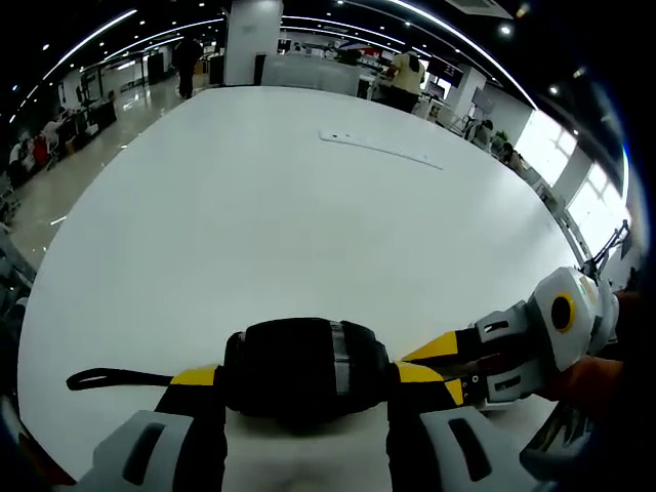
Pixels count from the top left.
The tape measure near (305, 367) is at a depth of 3.1 in.
Between the spot at (261, 191) and the spot at (468, 152), the lens is nearest to the spot at (261, 191).
Looking through the camera, the spot at (258, 252) is about 7.8 in away.
The z-distance from the camera to the spot at (414, 358) is 5.8 in.
